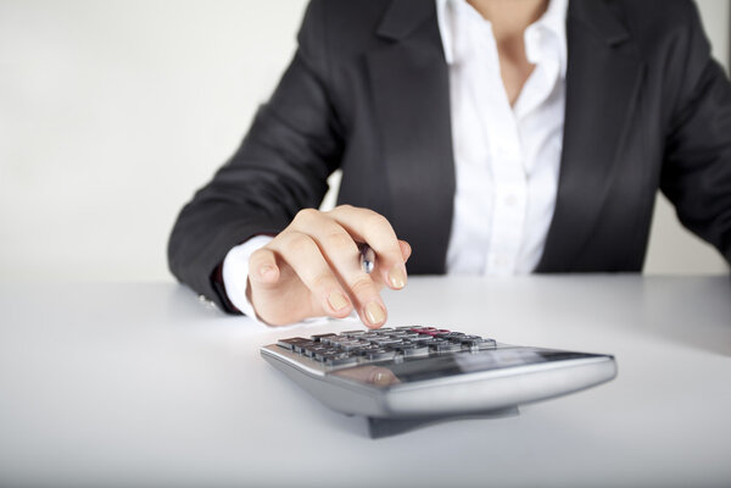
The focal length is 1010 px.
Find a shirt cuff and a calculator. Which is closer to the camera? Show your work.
Shirt cuff: at (241, 275), depth ≈ 72.6 cm
Calculator: at (429, 372), depth ≈ 44.3 cm
Depths: 44.3 < 72.6
Closer to the camera: calculator
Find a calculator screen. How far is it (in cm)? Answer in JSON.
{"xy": [452, 365], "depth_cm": 45.5}
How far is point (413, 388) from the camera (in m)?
0.427
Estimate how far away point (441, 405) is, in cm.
43.1
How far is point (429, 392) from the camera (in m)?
0.429
